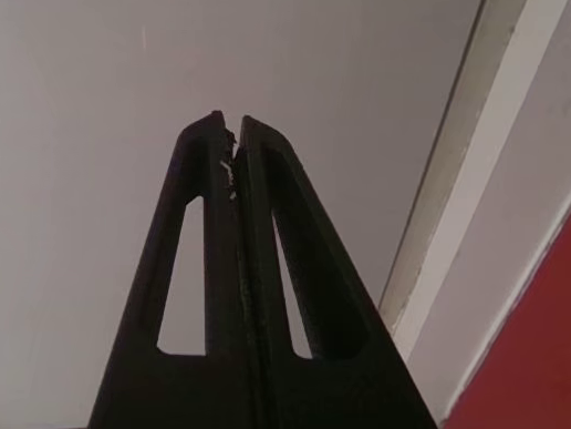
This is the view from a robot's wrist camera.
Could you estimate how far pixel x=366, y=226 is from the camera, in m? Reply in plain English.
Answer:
The depth of pixel x=366, y=226 is 0.732m.
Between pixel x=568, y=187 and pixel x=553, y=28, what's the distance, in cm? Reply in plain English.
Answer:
distance from pixel x=568, y=187 to pixel x=553, y=28 is roughly 18.9cm
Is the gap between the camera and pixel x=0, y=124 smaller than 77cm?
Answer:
Yes
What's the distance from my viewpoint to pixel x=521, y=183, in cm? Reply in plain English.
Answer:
Pixel x=521, y=183 lies at roughly 66.1cm from the camera.
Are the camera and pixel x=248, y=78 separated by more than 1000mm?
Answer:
No
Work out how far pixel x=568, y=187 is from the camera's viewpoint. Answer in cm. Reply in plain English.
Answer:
From the lens, pixel x=568, y=187 is about 67.2cm away.
